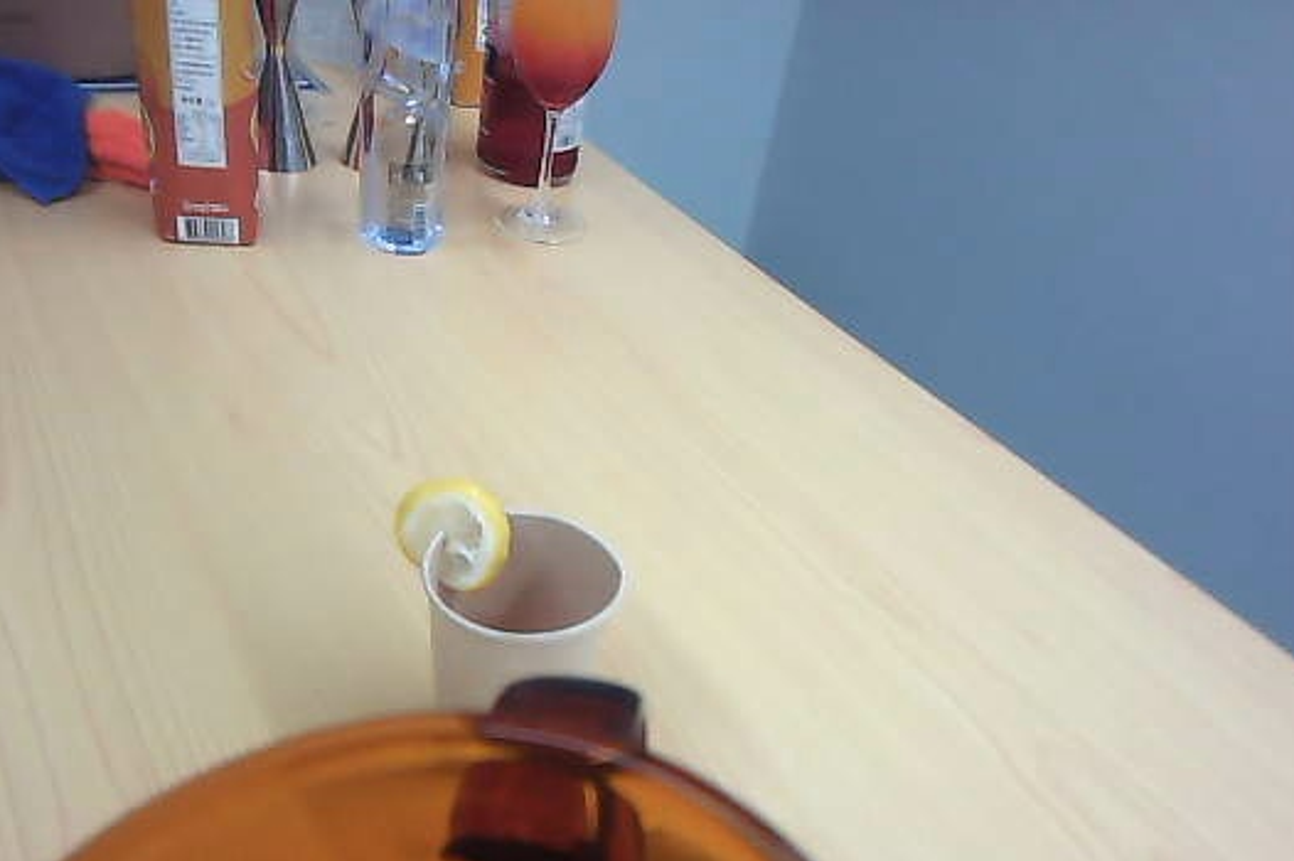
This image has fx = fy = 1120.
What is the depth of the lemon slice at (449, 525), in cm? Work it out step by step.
Actual size: about 4.5 cm
Edges: (404, 495), (504, 562)
Size in the image = sqrt((504 - 404)^2 + (562 - 495)^2) = 120 px
Depth = focal length * actual size / size in the image = 1120 * 4.5 / 120 = 42.0 cm
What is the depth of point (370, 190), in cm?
81.0
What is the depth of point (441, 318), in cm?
76.0
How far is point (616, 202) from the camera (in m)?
0.98
